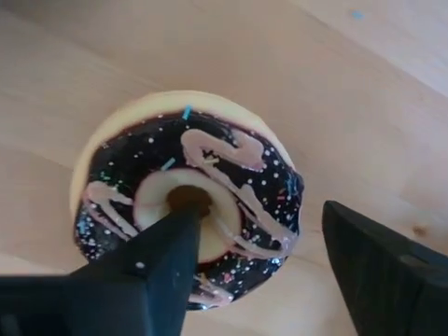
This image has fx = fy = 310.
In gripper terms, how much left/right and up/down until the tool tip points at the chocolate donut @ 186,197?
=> 27 mm left, 13 mm up.
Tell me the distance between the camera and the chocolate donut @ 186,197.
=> Roughly 97 mm.
